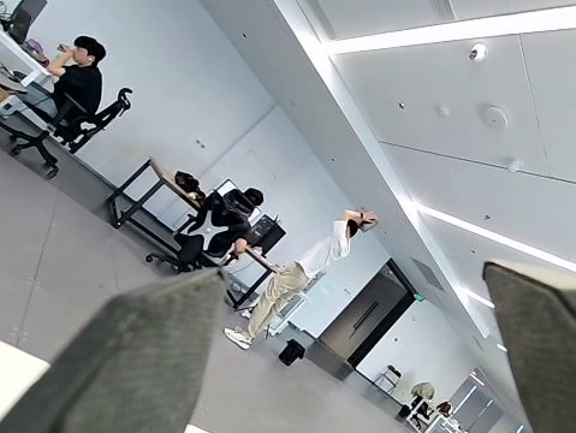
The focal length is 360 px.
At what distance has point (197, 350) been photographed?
0.266 feet

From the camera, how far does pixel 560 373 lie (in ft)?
0.186

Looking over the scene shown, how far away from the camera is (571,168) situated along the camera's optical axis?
2174 millimetres

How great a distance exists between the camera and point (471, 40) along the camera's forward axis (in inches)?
86.34

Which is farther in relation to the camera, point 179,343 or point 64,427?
point 179,343

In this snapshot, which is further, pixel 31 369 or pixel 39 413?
pixel 31 369

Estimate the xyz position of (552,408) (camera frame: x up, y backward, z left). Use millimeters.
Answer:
(-35, -58, -49)

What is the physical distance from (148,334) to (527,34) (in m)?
2.459

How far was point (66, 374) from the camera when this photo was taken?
0.056 m

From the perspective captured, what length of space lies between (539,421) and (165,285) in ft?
0.259

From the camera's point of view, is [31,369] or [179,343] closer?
[179,343]

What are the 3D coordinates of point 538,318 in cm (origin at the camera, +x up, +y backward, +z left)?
(-2.0, -6.4, -4.9)

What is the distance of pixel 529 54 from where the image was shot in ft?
6.431

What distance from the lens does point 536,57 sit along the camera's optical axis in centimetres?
193.9

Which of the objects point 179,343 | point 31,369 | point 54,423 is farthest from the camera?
point 31,369

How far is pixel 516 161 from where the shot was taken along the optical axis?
97.71 inches

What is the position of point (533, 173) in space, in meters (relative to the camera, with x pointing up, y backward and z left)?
(0.308, -2.428, -1.723)

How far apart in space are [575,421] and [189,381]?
0.241 ft

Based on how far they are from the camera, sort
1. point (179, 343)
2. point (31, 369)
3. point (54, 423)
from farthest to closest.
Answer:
point (31, 369) > point (179, 343) > point (54, 423)

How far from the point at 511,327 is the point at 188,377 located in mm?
72

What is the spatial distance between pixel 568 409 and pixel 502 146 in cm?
291.4

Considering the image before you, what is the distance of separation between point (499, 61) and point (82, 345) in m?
2.605

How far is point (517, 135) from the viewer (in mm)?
2344
